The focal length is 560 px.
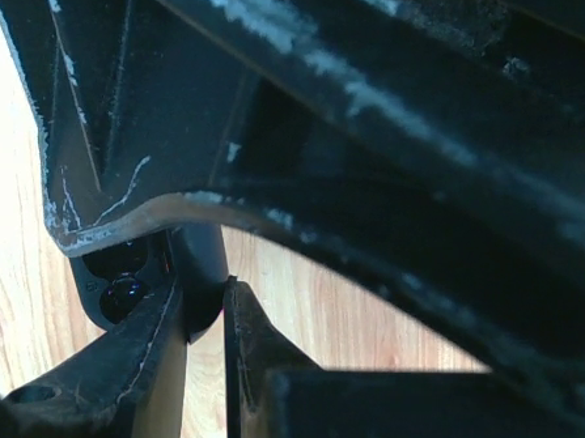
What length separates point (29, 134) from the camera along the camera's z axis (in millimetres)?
216

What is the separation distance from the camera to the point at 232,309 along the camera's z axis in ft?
0.379

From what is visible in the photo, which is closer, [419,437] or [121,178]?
[419,437]

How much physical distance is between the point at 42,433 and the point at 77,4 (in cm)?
6.0

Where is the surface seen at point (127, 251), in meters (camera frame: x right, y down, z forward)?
(-0.040, 0.008, 0.132)

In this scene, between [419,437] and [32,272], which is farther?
[32,272]

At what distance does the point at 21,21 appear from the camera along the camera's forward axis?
9.2 centimetres

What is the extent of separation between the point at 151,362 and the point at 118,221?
0.024 metres

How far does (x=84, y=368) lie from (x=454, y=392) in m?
0.064

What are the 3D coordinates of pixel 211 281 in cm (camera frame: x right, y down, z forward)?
(-2.0, 1.5, 13.3)

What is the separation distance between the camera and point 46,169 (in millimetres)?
114

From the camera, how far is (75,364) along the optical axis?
0.276ft

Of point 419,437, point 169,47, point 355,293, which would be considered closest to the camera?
point 419,437

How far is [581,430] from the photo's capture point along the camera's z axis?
1.35 inches

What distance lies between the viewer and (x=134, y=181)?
0.089 m

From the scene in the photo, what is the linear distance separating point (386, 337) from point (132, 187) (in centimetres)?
22.3

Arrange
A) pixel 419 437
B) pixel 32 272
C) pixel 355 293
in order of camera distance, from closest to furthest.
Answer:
pixel 419 437 < pixel 32 272 < pixel 355 293

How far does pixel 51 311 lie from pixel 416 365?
18.3cm

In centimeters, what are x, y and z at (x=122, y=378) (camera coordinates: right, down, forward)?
(-2.5, 2.3, 7.9)

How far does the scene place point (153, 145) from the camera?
8.1 centimetres

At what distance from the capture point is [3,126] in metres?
0.212

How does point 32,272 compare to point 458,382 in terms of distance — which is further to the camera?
point 32,272

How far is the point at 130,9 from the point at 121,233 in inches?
1.45
